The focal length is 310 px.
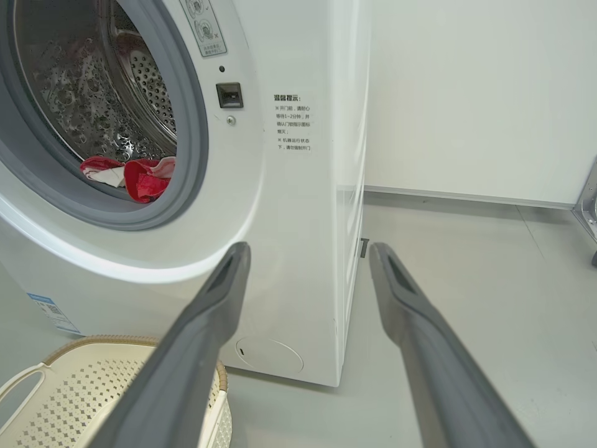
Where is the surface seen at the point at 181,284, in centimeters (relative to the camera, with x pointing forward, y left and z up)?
(39.4, 15.2, -7.8)

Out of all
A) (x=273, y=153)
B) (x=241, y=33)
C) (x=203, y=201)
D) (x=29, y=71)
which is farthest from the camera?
(x=29, y=71)

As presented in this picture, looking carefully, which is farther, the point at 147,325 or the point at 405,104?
the point at 405,104

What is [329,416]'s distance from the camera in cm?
45.8

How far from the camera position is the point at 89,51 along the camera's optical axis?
0.556m

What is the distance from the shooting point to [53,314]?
54.8cm

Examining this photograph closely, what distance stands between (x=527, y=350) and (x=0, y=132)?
853mm

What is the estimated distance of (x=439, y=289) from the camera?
2.152 ft

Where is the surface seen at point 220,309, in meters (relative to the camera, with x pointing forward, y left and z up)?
(0.076, 0.020, -0.021)

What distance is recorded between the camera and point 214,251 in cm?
37.0

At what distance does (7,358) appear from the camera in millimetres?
572

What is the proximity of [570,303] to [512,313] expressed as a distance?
12.8 centimetres

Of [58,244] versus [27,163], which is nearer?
[27,163]

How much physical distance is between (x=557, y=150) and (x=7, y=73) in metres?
1.016

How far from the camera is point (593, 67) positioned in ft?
1.893

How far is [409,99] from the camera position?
707mm

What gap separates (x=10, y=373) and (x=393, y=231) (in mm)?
883

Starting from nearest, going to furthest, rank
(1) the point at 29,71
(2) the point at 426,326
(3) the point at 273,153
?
(2) the point at 426,326 → (3) the point at 273,153 → (1) the point at 29,71

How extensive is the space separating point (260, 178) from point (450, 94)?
0.603m

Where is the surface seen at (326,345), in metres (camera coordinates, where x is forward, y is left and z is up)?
(0.404, -0.037, -0.160)

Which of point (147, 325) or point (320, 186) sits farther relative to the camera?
point (147, 325)

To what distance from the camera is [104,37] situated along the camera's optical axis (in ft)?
1.881

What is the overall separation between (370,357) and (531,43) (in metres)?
0.683
